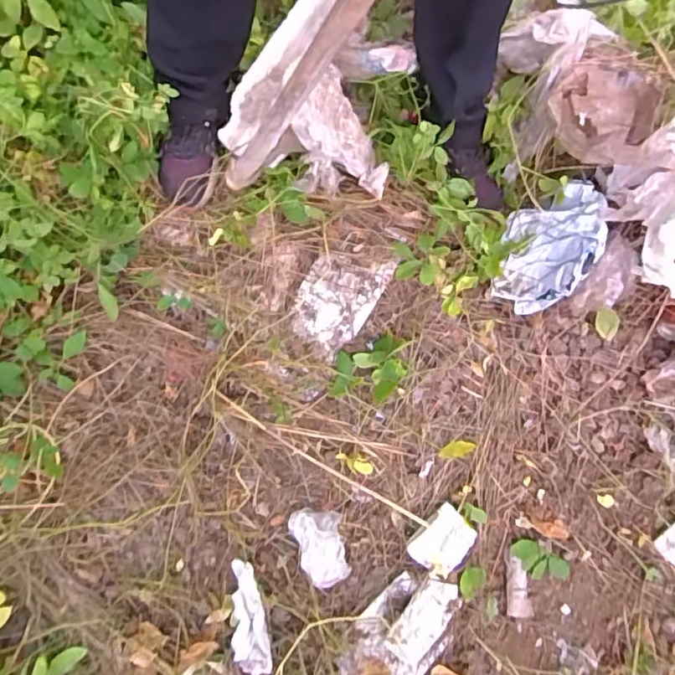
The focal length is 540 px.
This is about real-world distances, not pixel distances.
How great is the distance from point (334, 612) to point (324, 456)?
24.2 centimetres

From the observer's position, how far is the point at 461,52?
711 mm

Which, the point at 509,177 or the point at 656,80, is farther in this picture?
the point at 509,177

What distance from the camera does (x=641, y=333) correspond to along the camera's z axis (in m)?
0.85

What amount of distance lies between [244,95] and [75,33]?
0.32 meters

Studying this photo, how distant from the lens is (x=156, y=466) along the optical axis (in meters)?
0.88

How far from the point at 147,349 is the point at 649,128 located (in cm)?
83.5

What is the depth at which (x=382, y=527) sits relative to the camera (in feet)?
2.92

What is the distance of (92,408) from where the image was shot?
87.6 centimetres

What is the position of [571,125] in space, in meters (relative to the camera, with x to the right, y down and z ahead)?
(0.336, -0.305, 0.775)

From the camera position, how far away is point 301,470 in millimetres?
900

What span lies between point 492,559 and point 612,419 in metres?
0.30

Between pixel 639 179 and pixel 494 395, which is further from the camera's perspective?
pixel 494 395

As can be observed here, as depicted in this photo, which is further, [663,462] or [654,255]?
[663,462]

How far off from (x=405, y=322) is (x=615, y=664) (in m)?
0.63

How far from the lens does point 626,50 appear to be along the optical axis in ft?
2.58

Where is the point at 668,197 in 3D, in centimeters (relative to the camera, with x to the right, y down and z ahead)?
(42.9, -18.2, 69.9)

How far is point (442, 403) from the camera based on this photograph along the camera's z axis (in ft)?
2.97

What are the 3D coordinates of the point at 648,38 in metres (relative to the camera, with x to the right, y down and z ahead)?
(0.450, -0.433, 0.781)

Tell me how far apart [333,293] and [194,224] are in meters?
0.26

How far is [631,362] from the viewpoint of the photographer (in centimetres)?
87.7
